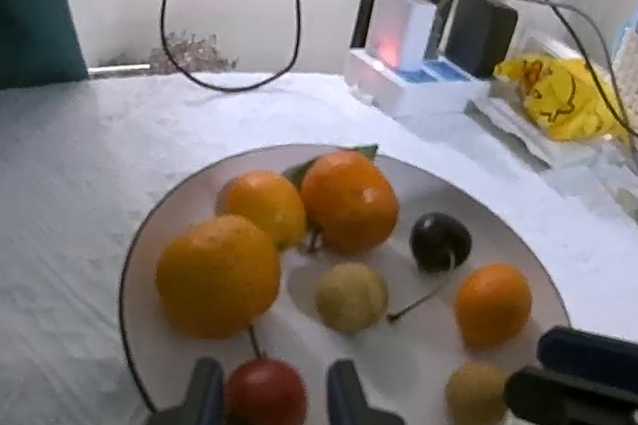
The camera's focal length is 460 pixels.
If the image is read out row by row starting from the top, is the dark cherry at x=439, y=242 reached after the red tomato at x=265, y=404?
no
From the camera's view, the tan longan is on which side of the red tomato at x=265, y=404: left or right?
right
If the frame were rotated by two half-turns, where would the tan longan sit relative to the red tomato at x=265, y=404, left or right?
right
